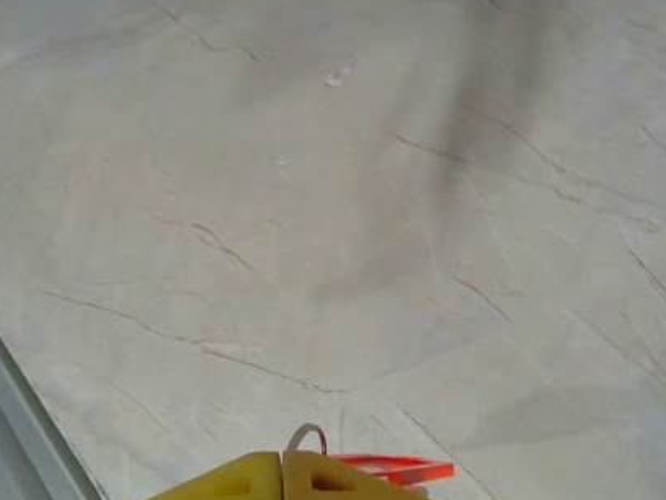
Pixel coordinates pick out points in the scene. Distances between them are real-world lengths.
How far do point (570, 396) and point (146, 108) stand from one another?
0.188 m

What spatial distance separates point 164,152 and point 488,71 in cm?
12.3

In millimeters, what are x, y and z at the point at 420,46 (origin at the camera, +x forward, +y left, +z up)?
(209, -28, 65)

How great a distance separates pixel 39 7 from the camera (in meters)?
0.310

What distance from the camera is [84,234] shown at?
0.827 feet

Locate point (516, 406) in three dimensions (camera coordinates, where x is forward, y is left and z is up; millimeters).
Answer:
(168, -46, -40)

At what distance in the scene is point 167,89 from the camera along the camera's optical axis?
254 mm

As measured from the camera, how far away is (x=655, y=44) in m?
0.179

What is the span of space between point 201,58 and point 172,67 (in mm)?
15

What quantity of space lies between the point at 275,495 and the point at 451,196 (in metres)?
0.130

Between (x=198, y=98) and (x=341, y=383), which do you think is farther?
(x=198, y=98)

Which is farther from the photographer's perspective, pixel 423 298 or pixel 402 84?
pixel 402 84

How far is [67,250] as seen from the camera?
25.3 centimetres

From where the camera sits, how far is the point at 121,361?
0.226 metres

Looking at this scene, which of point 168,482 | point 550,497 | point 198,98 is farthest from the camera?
point 198,98

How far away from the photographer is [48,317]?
248mm

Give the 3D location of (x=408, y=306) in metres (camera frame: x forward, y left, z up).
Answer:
(0.188, -0.021, -0.016)

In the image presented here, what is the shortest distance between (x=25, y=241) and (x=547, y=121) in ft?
0.695

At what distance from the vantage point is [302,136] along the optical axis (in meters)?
0.219

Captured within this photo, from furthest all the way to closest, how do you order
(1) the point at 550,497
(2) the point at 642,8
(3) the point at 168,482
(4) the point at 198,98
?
(4) the point at 198,98
(3) the point at 168,482
(2) the point at 642,8
(1) the point at 550,497

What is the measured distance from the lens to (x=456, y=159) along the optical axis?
19.4cm

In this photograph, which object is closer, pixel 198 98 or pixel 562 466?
pixel 562 466

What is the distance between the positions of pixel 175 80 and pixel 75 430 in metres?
0.140
